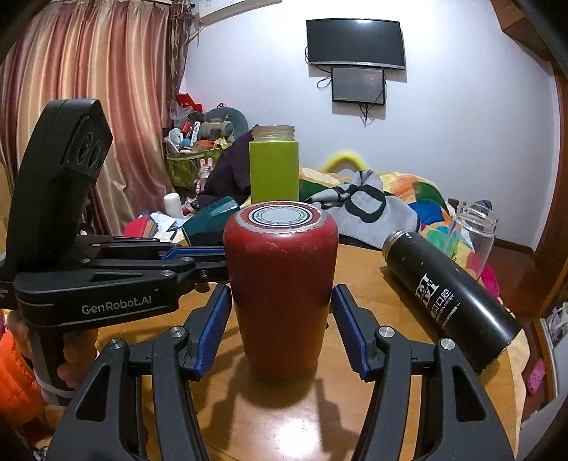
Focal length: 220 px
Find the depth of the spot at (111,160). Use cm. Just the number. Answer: 129.5
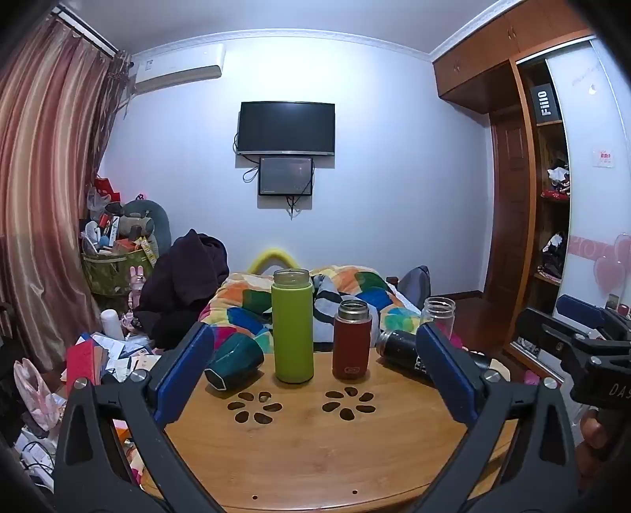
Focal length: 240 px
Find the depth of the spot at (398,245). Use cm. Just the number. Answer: 204.4
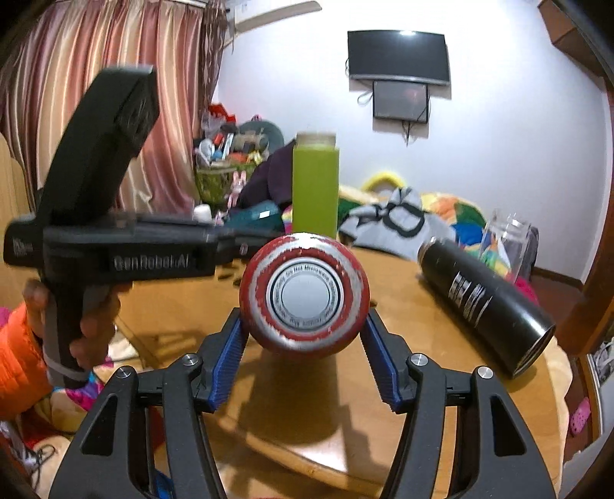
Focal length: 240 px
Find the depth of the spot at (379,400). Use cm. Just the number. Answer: 14.2
